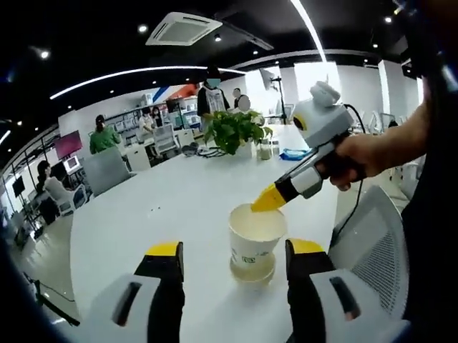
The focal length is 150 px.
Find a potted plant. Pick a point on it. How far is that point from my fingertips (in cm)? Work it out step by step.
Where the fingertips would meet: pixel (229, 229), depth ≈ 12.4 cm
Potted plant: pixel (232, 130), depth ≈ 77.1 cm
Ahead = object depth − fingertip depth = 77.1 − 12.4 = 64.7 cm
Right of the fingertips ≈ 0.4 cm
Down from the fingertips ≈ -26.3 cm
Straight-line distance = √(ahead² + right² + down²) = √(64.7² + 0.4² + (-26.3)²) = 69.8 cm
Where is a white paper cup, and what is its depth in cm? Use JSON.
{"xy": [256, 231], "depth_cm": 18.2}
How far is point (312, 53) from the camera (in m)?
3.318
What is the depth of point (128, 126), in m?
4.028
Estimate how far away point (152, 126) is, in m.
3.947
